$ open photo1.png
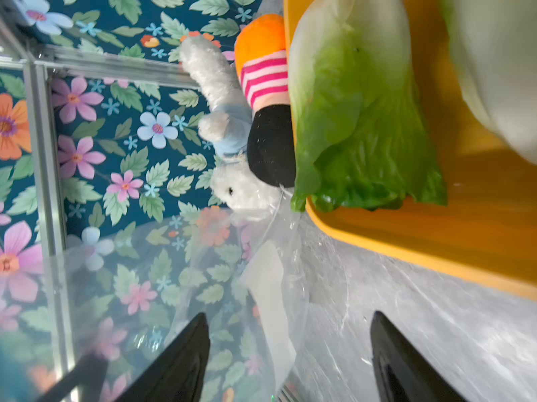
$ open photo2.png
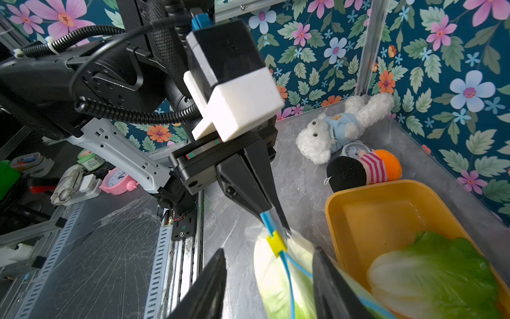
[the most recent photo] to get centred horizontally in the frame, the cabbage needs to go left.
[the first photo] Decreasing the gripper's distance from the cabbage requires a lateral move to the right.
